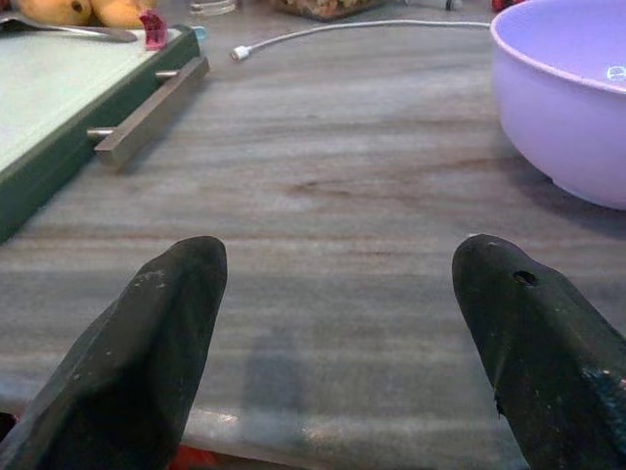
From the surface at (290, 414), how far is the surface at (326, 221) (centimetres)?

8.2

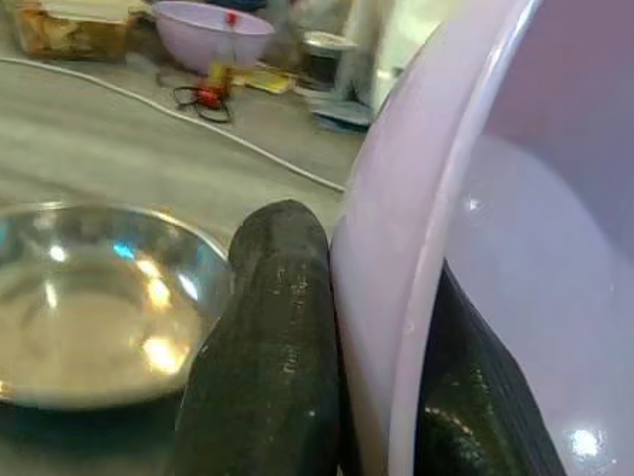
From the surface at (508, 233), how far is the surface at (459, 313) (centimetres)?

7.1

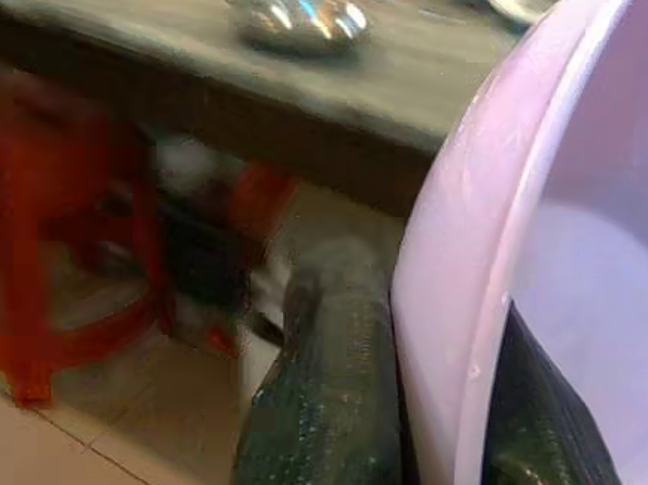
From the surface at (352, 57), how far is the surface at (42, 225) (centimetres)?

57.7

